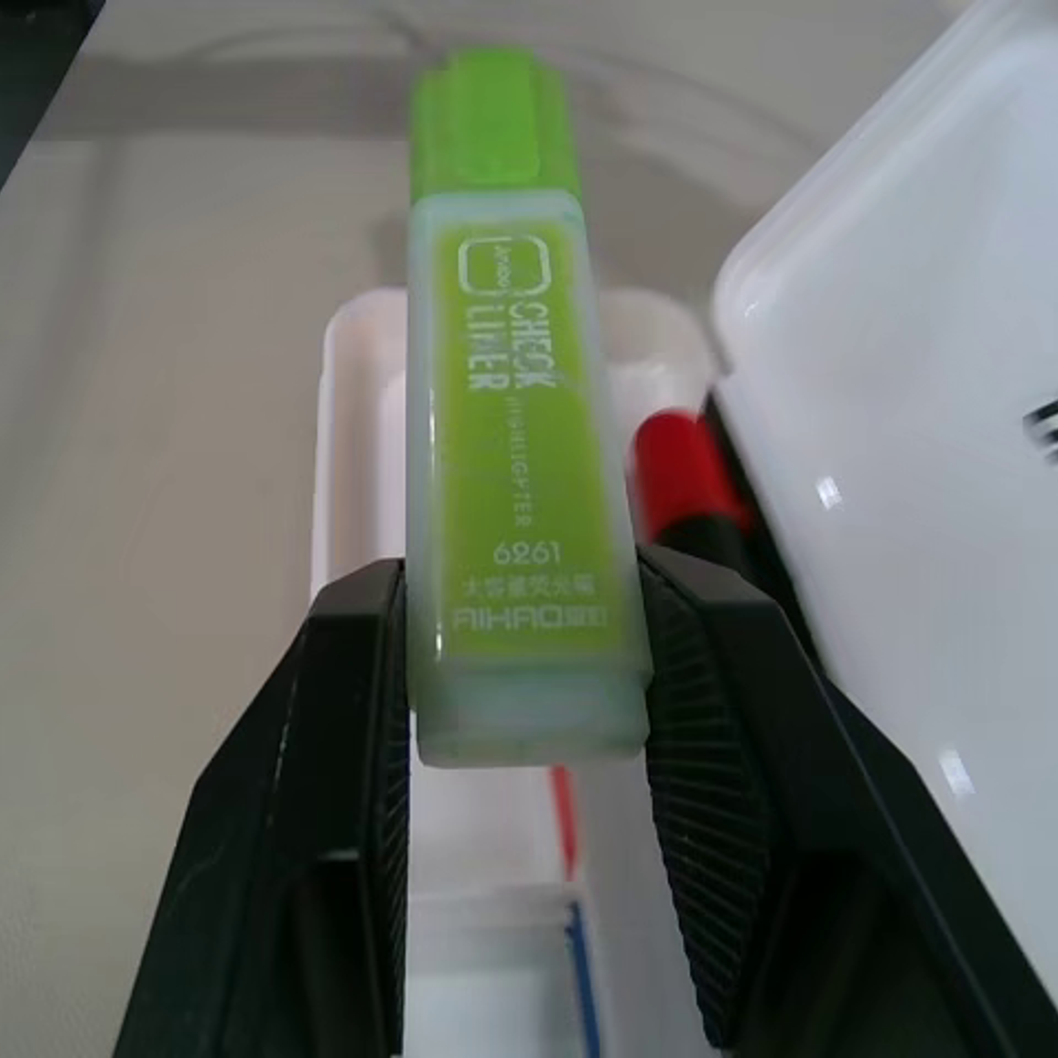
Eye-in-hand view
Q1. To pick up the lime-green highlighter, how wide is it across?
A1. My estimate is 2.4 cm.

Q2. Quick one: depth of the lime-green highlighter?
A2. About 8.7 cm from the camera.

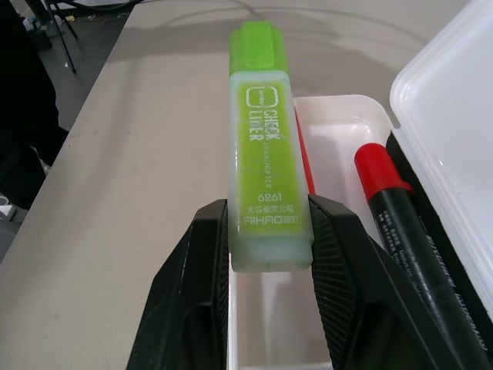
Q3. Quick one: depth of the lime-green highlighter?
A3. About 8.7 cm from the camera.

